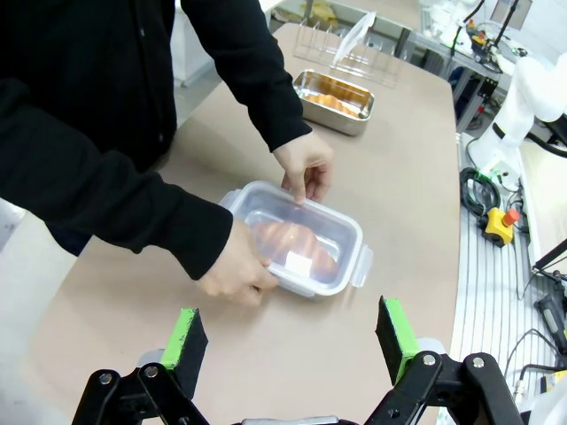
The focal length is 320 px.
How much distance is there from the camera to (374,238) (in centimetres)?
53.5

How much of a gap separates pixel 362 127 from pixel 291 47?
1.344 ft

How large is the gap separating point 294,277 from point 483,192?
72.7 centimetres

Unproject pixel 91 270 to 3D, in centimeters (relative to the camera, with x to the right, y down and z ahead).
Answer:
(-29.2, 8.1, 42.5)

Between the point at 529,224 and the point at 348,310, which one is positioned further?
the point at 529,224

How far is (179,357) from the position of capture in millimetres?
105

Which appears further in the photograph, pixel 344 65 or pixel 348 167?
pixel 344 65

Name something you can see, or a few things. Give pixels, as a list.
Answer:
- clear clip lid (297, 243)

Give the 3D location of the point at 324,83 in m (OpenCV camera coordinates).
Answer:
(0.097, -0.317, 0.714)

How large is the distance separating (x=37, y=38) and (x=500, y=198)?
1089 millimetres

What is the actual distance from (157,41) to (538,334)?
1.035 m

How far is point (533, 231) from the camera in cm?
72.6

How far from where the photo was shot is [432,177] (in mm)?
644

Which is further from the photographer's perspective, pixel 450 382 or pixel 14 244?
pixel 14 244

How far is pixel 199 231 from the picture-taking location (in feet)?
1.081

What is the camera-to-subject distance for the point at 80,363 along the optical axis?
34.8cm

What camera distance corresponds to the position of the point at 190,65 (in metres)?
2.040

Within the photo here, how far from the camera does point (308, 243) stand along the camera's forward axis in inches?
18.38
